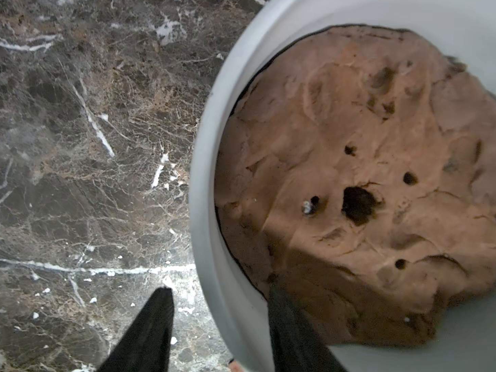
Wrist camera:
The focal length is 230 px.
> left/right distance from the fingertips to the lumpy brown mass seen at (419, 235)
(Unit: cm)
9.8 cm right to line up with the lumpy brown mass seen at (419, 235).
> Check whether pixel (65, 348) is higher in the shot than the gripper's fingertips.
No.
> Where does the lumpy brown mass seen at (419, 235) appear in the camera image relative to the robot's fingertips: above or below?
The lumpy brown mass seen at (419, 235) appears above the robot's fingertips in the camera image.
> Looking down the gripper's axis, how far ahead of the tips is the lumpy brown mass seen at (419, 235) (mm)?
Approx. 24 mm.
